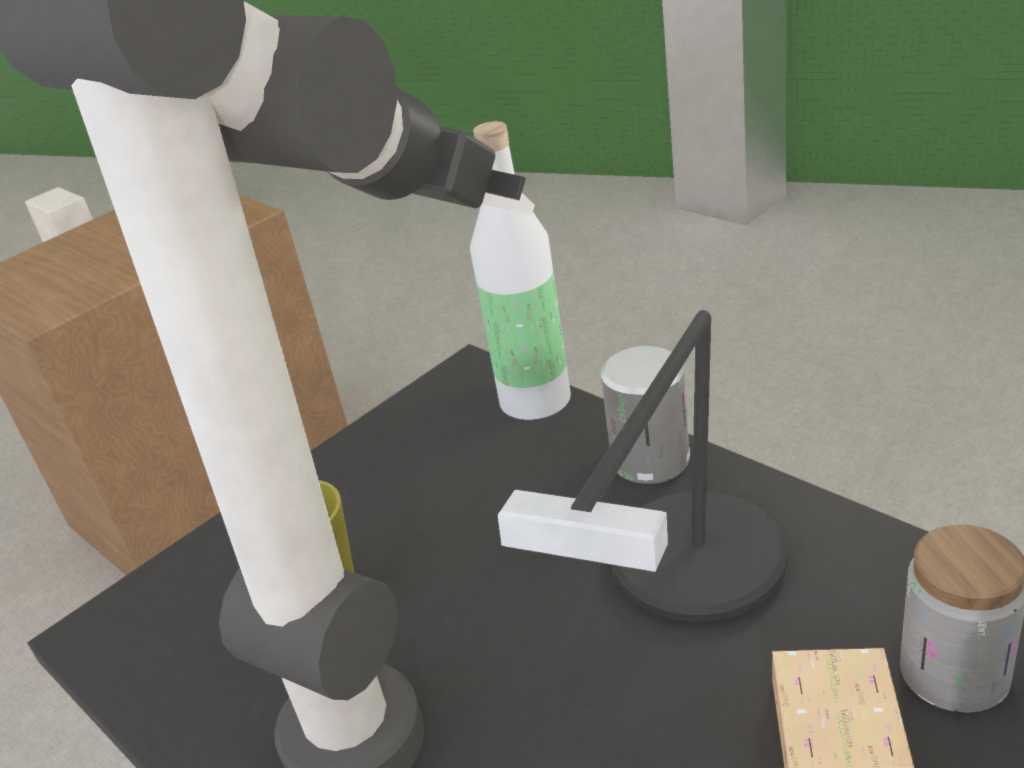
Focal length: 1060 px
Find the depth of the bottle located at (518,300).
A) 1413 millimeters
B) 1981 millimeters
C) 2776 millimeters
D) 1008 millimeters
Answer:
D) 1008 millimeters
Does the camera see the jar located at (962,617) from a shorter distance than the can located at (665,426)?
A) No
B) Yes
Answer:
B) Yes
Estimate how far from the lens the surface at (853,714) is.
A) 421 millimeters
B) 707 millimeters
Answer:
B) 707 millimeters
